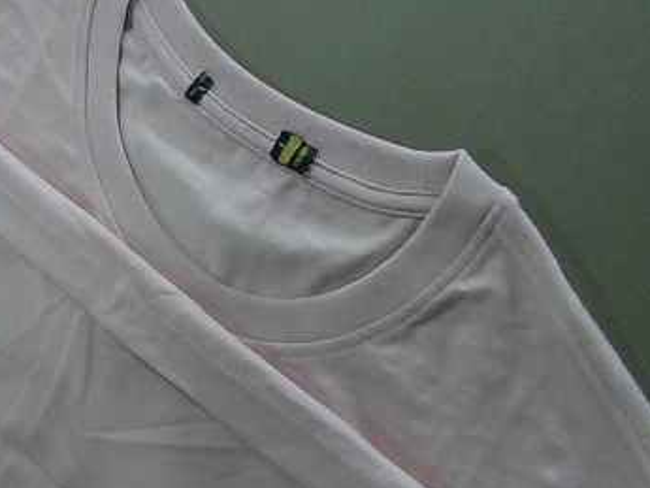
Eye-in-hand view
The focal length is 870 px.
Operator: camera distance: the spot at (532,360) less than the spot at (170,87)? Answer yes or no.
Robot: Yes.
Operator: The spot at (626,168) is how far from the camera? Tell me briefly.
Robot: Depth: 11.2 inches.
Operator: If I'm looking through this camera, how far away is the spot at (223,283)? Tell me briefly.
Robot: Somewhere near 13.2 inches.
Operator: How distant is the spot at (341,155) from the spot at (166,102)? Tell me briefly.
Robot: Around 3.2 inches.
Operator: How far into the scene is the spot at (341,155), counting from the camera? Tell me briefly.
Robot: About 12.6 inches.
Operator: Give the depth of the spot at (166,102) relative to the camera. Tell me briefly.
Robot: Maybe 13.8 inches.
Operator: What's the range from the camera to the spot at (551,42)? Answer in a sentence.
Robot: It's 11.6 inches away.
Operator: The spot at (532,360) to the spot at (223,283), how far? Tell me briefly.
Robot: Around 4.6 inches, point to point.
